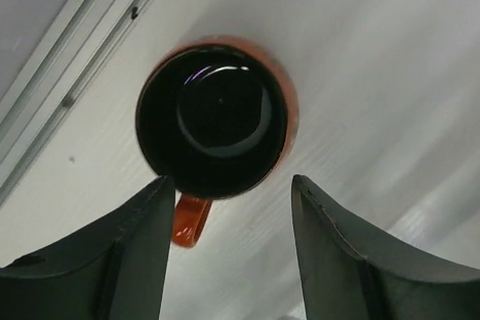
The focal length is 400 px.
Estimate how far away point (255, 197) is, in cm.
24.6
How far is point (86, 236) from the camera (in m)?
0.089
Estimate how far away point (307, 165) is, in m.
0.238
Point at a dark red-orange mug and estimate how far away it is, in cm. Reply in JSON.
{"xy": [217, 116], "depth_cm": 23.0}
